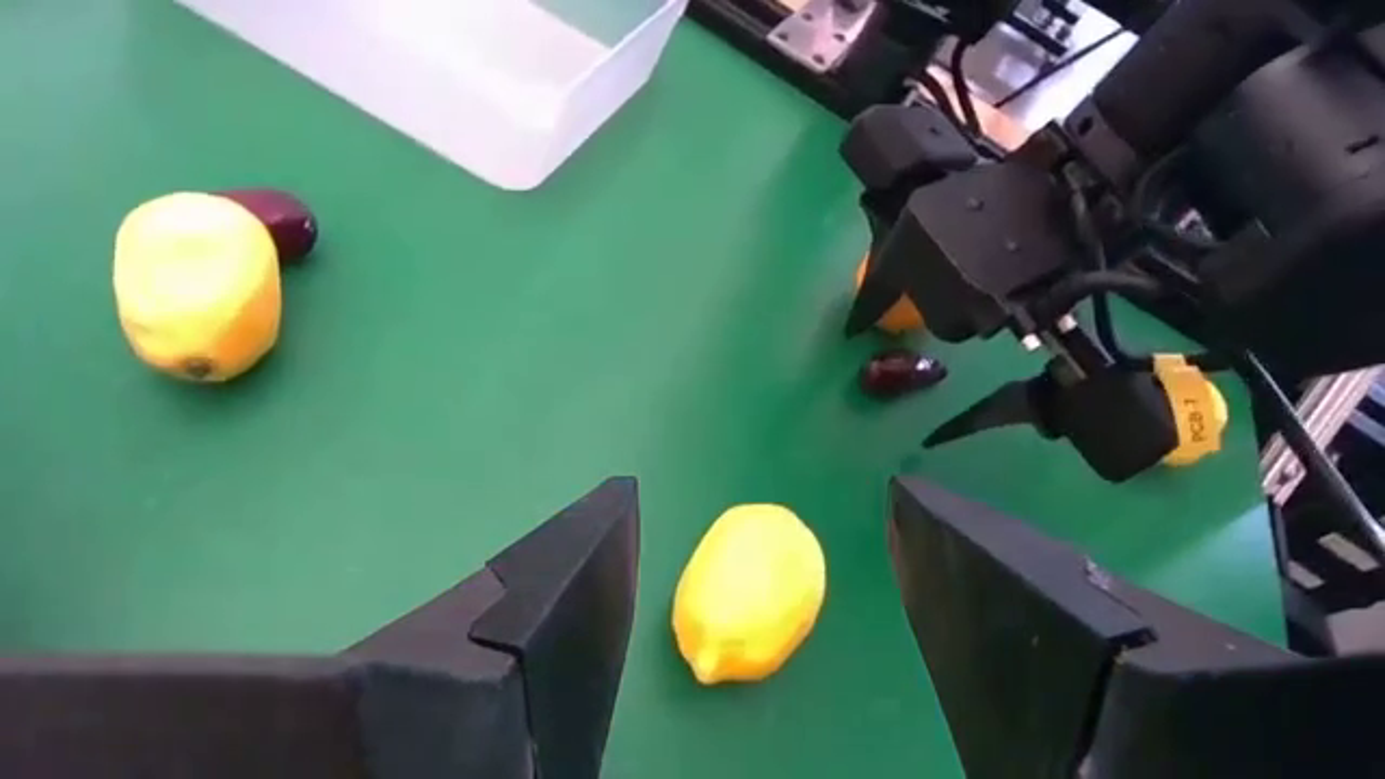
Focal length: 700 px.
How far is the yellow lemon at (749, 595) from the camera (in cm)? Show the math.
True size ≈ 6.1 cm
Endpoints: (749, 505), (749, 682)
Apparent size = 682 - 505 = 177 px
Depth = focal length × true size / apparent size = 700 × 6.1 / 177 = 24.1 cm
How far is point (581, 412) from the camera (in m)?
0.299
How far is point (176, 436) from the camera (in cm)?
23.7
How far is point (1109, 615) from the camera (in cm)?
6.3
